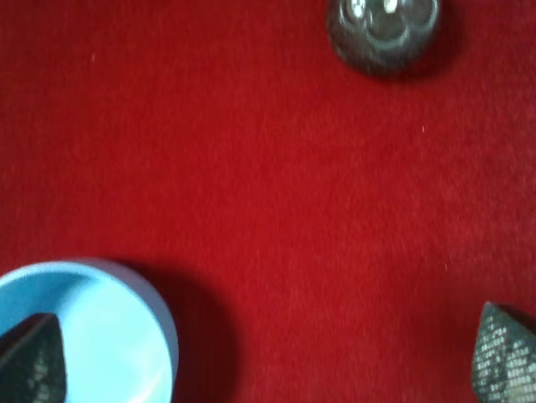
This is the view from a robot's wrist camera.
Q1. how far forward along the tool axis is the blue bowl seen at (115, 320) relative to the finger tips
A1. 179mm

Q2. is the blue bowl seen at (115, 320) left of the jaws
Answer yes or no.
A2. yes

